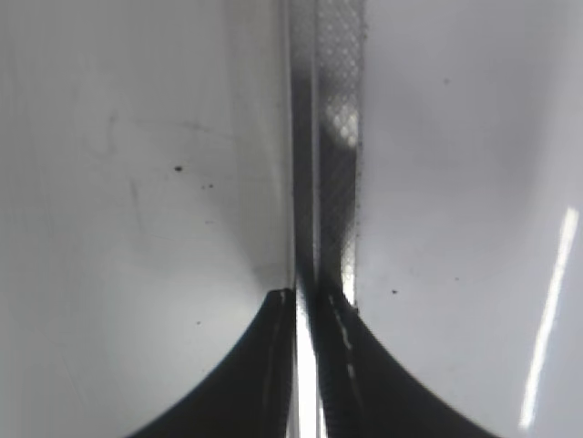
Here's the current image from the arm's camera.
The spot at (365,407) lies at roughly 67 mm from the camera.
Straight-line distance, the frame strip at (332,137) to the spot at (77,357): 101 mm.
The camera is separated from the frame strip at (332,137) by 111 mm.
